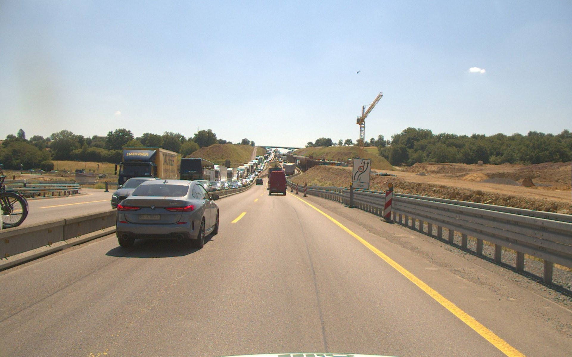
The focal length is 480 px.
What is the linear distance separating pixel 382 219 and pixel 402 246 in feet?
26.8

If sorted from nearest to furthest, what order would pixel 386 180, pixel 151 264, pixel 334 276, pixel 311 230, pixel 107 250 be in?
pixel 334 276
pixel 151 264
pixel 107 250
pixel 311 230
pixel 386 180

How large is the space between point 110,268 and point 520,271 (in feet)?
23.4

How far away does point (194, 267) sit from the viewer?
805 cm

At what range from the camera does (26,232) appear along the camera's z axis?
8.27 m

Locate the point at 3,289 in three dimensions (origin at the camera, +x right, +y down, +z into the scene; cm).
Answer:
(-381, 143, 637)

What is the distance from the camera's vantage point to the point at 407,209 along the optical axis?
17.7 meters

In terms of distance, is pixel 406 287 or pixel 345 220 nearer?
pixel 406 287

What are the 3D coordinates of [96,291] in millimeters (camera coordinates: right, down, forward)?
(-2609, 1494, 6471)

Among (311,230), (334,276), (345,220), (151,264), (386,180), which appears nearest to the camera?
(334,276)

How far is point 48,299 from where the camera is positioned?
5.91 meters

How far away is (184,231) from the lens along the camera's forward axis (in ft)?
29.6

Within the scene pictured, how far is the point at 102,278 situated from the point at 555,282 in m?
7.15

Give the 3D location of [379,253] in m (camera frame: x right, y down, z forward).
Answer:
(1.86, 1.56, 10.09)

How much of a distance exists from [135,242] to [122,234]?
0.28m

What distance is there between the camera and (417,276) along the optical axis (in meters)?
7.68

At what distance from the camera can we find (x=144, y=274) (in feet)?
24.7

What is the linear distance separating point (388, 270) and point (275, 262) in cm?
201

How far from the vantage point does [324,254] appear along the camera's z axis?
9702 mm

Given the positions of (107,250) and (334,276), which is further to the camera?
(107,250)

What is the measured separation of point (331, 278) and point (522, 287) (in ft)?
9.30

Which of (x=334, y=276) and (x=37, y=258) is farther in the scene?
(x=37, y=258)

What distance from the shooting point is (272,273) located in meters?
7.83
